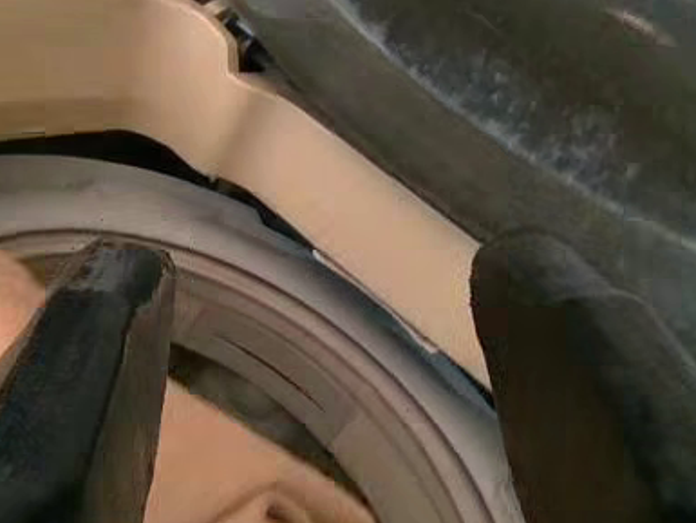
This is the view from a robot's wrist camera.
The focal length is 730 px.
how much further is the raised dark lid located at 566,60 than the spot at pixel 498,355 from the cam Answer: 29.2 cm
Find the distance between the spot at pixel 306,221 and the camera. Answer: 46.0 cm
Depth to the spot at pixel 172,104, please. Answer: 43.5 cm
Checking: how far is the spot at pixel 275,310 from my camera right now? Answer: 47.8 cm
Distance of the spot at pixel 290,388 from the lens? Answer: 49.5 cm
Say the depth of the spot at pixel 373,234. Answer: 44.7 cm
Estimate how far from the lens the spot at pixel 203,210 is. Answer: 46.8 cm
